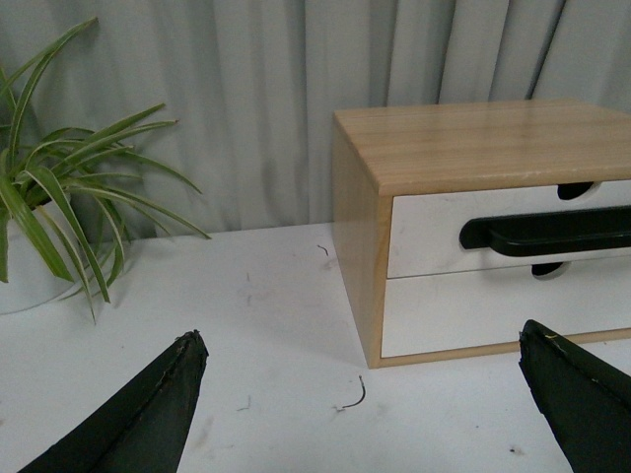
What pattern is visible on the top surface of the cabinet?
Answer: A light wood grain
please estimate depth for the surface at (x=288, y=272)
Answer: 57.6 centimeters
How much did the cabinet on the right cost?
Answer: The price of the cabinet cannot be determined from this photo.
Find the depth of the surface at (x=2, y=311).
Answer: 50.5 centimeters
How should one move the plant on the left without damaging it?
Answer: It should be lifted by its container rather than pulled by its long, slender leaves.
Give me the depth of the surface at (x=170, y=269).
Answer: 58.6 centimeters
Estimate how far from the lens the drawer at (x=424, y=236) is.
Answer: 33.1 centimeters
